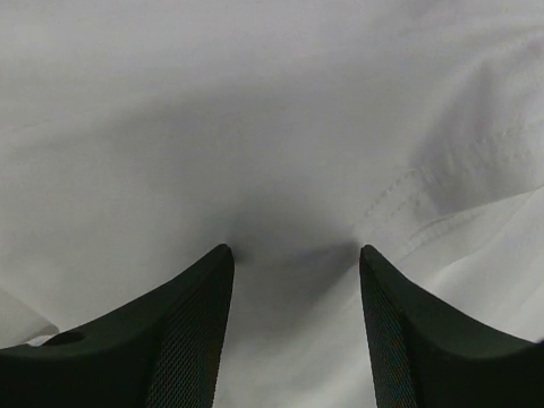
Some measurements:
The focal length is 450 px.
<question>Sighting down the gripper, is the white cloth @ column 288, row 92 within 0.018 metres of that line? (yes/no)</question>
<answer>no</answer>
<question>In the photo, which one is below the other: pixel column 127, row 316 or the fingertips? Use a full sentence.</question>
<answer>Pixel column 127, row 316 appears below the fingertips in the photo.</answer>
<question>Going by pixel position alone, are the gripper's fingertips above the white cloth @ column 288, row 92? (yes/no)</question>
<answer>No.</answer>
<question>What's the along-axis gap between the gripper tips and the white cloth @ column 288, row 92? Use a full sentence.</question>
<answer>The forward distance from the fingertips along the tool axis to the white cloth @ column 288, row 92 is 32 millimetres.</answer>
